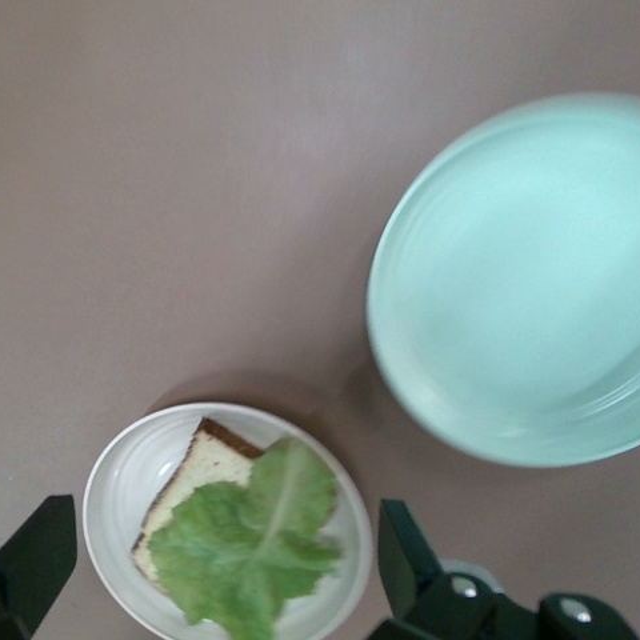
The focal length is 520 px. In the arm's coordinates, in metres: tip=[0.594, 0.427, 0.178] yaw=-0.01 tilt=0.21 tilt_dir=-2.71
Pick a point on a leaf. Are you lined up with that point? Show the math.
Leaf: at (238, 552)
Where the gripper would land: (297, 358)
Error right in the picture ≈ -0.038 m
Error up in the picture ≈ -0.132 m
Picture right, in the arm's axes = (cos(yaw), sin(yaw)) = (cos(-0.01), sin(-0.01)) = (1.000, -0.010)
Picture up, in the arm's axes = (-sin(yaw), cos(yaw)) = (0.010, 1.000)
Move = error right × picture right + error up × picture up = -0.038 × (1.000, -0.010) + (-0.132) × (0.010, 1.000) = (-0.039, -0.132) m
New position = tip + move = (0.594, 0.427) + (-0.039, -0.132) = (0.555, 0.295) m
Distance to move = √((-0.039)² + (-0.132)²) = 0.138 m
Lined up (within 0.02 m)? 0.138 ≥ 0.02, so no
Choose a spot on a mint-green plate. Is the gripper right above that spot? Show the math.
Mint-green plate: at (527, 300)
Where the gripper would land: (297, 358)
Error right in the picture ≈ 0.136 m
Error up in the picture ≈ 0.041 m
Picture right, in the arm's axes = (cos(yaw), sin(yaw)) = (cos(-0.01), sin(-0.01)) = (1.000, -0.010)
Picture up, in the arm's axes = (-sin(yaw), cos(yaw)) = (0.010, 1.000)
Move = error right × picture right + error up × picture up = 0.136 × (1.000, -0.010) + 0.041 × (0.010, 1.000) = (0.136, 0.040) m
New position = tip + move = (0.594, 0.427) + (0.136, 0.040) = (0.730, 0.467) m
Distance to move = √(0.136² + 0.040²) = 0.142 m
Lined up (within 0.02 m)? 0.142 ≥ 0.02, so no
